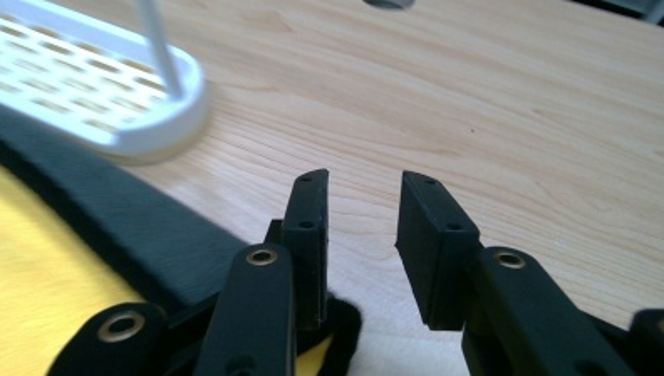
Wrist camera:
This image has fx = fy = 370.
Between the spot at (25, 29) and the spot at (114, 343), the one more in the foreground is the spot at (114, 343).
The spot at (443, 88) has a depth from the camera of 9.3 inches.
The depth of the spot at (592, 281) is 6.5 inches.
